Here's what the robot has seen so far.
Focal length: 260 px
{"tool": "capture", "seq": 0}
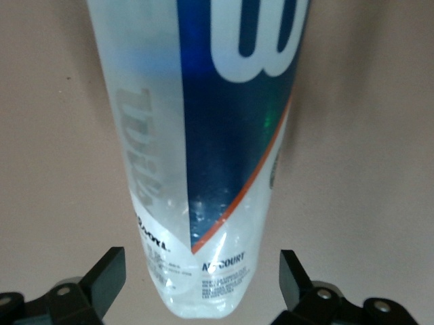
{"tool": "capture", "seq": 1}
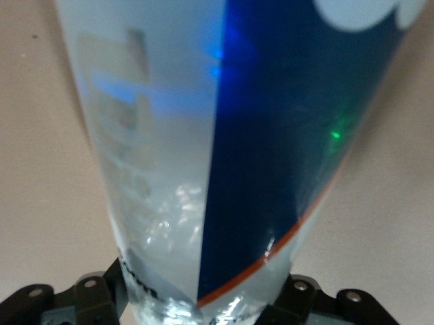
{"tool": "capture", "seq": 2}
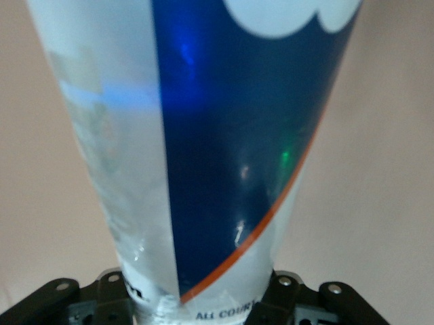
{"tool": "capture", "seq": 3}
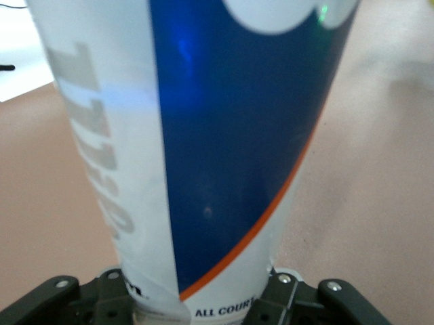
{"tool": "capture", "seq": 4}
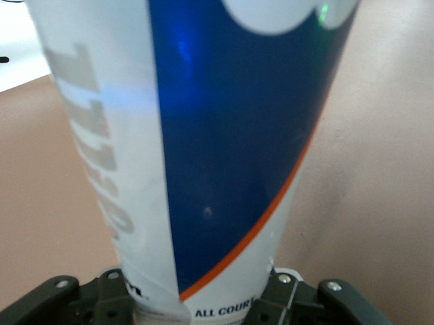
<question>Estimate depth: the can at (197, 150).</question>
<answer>5.7 cm</answer>
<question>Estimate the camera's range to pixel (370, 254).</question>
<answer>18.9 cm</answer>
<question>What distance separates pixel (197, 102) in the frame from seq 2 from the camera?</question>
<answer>6.0 cm</answer>
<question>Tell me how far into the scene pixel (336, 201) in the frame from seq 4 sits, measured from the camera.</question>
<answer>22.4 cm</answer>
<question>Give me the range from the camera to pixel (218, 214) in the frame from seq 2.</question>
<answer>7.3 cm</answer>
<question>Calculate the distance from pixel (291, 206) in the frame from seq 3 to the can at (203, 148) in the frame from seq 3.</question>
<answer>18.6 cm</answer>
